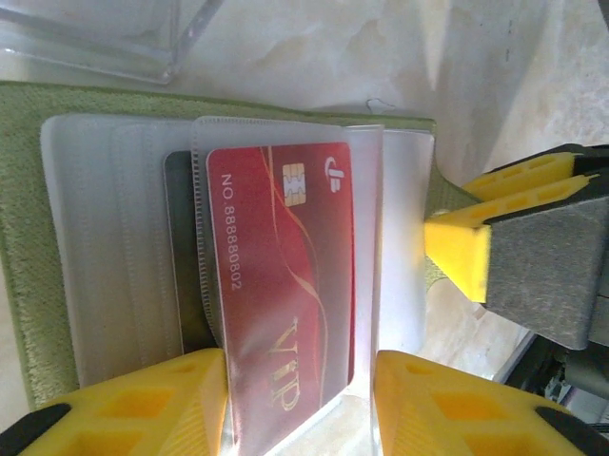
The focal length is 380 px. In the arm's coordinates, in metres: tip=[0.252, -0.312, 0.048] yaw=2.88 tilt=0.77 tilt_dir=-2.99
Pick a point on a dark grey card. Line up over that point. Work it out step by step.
Dark grey card: at (183, 237)
Spot straight below the gripper: (285, 357)
Gap right in the picture ≈ -0.021 m
Gap up in the picture ≈ 0.034 m
Picture right, in the arm's axes = (cos(yaw), sin(yaw)) = (cos(2.88), sin(2.88)) = (-0.966, 0.259)
Picture up, in the arm's axes = (-sin(yaw), cos(yaw)) = (-0.259, -0.966)
Move = gap right × picture right + gap up × picture up = -0.021 × (-0.966, 0.259) + 0.034 × (-0.259, -0.966) = (0.011, -0.038) m
Target = tip + move = (0.252, -0.312) + (0.011, -0.038) = (0.263, -0.350) m
Length of the move = √(0.011² + (-0.038)²) = 0.040 m
Lined up before the move (within 0.02 m)? 0.040 ≥ 0.02, so no
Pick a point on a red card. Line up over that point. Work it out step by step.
Red card: at (285, 285)
Spot straight below the gripper: (285, 357)
Gap right in the picture ≈ 0.000 m
Gap up in the picture ≈ 0.020 m
Picture right, in the arm's axes = (cos(yaw), sin(yaw)) = (cos(2.88), sin(2.88)) = (-0.966, 0.259)
Picture up, in the arm's axes = (-sin(yaw), cos(yaw)) = (-0.259, -0.966)
Move = gap right × picture right + gap up × picture up = 0.000 × (-0.966, 0.259) + 0.020 × (-0.259, -0.966) = (-0.005, -0.019) m
Target = tip + move = (0.252, -0.312) + (-0.005, -0.019) = (0.247, -0.331) m
Length of the move = √((-0.005)² + (-0.019)²) = 0.01965 m
Lined up before the move (within 0.02 m)? 0.01965 < 0.02, so yes
